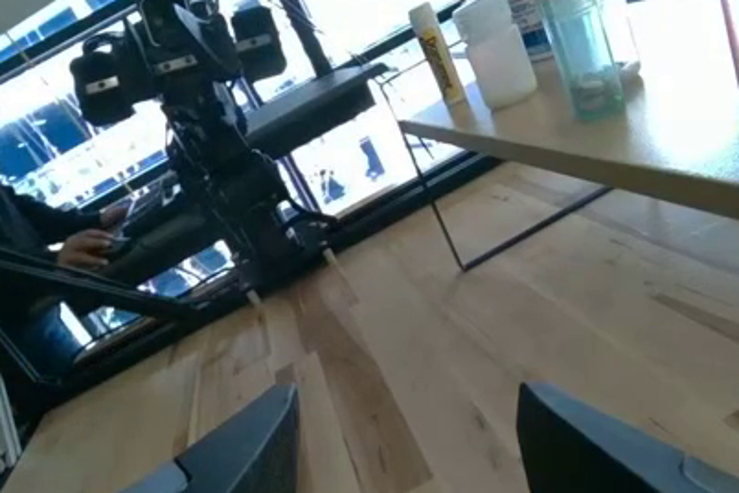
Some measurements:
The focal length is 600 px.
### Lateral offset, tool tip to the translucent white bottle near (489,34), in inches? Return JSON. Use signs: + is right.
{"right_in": 2.4}

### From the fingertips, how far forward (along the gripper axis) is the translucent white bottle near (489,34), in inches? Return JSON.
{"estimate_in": 10.9}

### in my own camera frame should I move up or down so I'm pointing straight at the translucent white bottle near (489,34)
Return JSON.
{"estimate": "up"}

